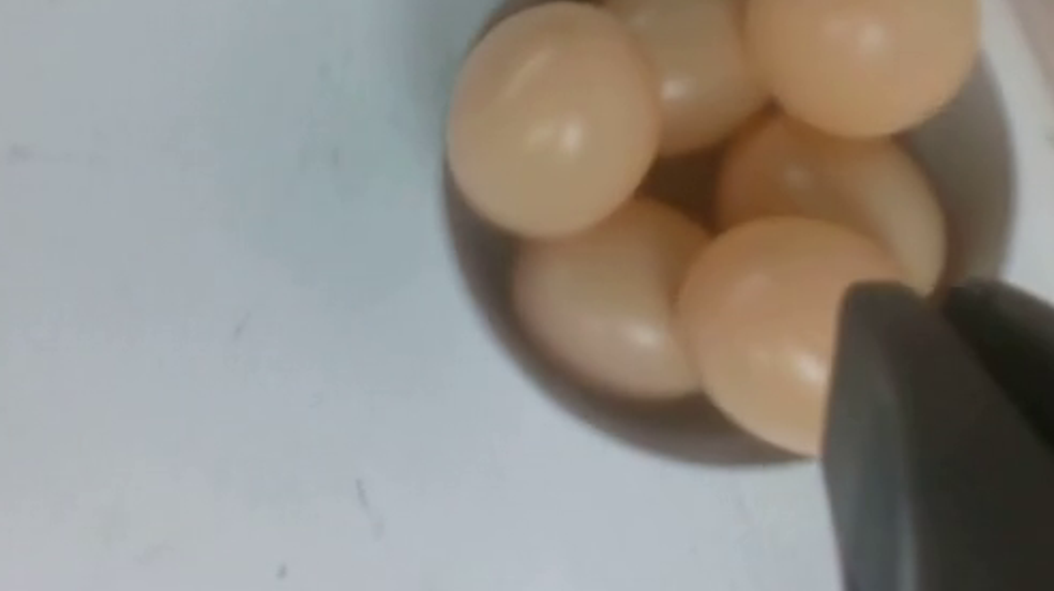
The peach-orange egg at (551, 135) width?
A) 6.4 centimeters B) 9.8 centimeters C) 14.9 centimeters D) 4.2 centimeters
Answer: D
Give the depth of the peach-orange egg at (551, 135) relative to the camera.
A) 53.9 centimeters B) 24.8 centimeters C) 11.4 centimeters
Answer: B
